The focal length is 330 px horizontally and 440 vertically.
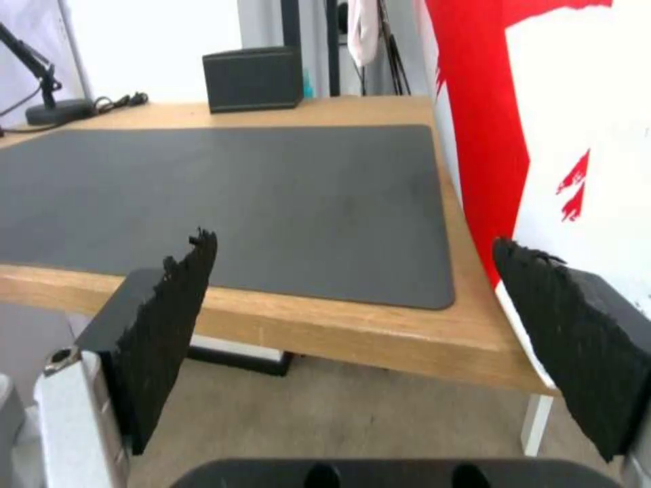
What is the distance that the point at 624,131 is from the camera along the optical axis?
0.135 m

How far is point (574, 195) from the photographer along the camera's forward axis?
150 millimetres

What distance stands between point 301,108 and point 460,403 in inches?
35.29

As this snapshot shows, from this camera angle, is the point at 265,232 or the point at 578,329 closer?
the point at 578,329

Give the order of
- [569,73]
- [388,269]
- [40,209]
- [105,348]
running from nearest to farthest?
[105,348] < [569,73] < [388,269] < [40,209]

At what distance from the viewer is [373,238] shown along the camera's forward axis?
0.300 metres

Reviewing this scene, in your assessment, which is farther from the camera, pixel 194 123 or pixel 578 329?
pixel 194 123

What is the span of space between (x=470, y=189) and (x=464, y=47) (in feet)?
0.212

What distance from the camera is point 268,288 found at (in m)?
0.256

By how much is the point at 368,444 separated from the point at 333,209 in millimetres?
836

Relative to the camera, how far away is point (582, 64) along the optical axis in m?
0.139

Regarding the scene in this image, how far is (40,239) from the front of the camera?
341mm

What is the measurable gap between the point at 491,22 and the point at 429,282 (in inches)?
5.29

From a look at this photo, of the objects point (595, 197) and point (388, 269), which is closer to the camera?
point (595, 197)

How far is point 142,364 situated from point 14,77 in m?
1.398

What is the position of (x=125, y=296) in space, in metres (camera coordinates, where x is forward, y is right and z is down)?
(0.084, -0.053, 0.010)

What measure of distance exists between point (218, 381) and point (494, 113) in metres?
1.257

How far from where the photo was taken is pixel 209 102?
75.0cm

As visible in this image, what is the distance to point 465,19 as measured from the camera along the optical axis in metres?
0.186

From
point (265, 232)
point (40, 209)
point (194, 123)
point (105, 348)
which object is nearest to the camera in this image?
point (105, 348)

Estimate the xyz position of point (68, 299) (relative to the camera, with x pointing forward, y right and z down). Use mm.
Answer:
(294, -236, 38)

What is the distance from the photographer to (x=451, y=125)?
0.723 ft

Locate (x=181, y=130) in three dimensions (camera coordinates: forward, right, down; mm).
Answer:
(640, -289, -167)
